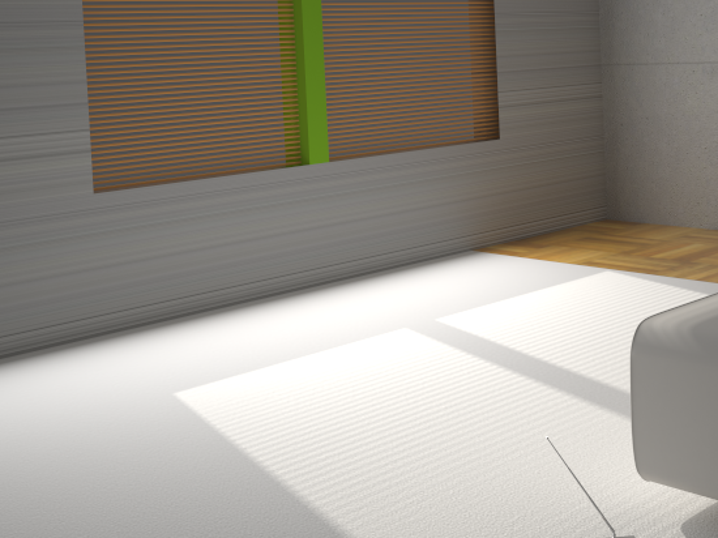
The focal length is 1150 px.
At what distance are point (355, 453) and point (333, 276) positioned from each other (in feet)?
8.93

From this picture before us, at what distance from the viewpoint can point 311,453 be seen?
3.84 metres

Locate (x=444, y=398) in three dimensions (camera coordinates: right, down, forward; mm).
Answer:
(314, 466, 4295)

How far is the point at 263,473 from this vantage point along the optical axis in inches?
146

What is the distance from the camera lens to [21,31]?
5136mm

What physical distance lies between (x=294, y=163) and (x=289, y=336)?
1.28m

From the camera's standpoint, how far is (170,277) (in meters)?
5.80

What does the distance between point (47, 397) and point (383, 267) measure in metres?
2.49

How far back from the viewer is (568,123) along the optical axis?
767 cm

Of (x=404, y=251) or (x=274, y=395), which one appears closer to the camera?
(x=274, y=395)

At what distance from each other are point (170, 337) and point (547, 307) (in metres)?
1.77

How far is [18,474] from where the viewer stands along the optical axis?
384 centimetres

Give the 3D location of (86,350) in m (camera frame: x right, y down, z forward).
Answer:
(-1.20, 0.35, 5.34)

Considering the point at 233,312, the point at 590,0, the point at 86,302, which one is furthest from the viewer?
the point at 590,0

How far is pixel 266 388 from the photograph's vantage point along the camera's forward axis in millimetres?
4578

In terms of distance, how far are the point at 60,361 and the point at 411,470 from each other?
7.00 ft

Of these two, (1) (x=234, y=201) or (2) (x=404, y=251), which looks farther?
(2) (x=404, y=251)

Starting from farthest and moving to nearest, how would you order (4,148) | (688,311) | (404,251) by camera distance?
(404,251) → (4,148) → (688,311)

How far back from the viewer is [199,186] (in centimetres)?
583

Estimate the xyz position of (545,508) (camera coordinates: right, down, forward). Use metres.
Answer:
(0.52, 0.65, 3.27)

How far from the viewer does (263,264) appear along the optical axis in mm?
6148

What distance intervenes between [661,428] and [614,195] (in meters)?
5.07
